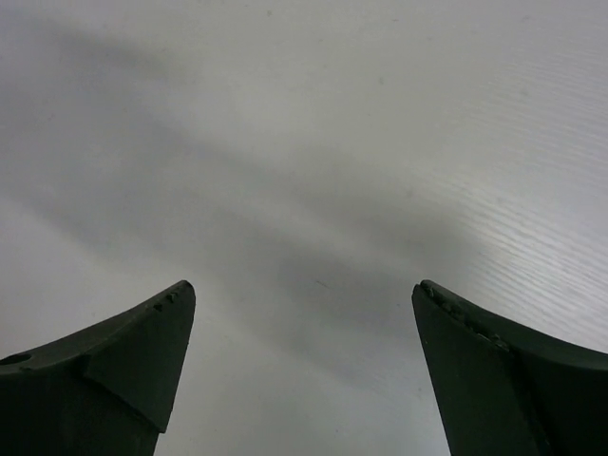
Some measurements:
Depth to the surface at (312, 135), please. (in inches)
That's 10.6 inches.
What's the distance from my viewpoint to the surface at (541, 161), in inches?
I'd say 8.7 inches.
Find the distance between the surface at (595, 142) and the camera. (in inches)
8.4 inches.
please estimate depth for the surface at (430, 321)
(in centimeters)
Estimated at 13.0 centimeters.
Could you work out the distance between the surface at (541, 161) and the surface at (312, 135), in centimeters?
It's about 14.8 centimeters.
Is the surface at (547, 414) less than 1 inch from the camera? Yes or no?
no
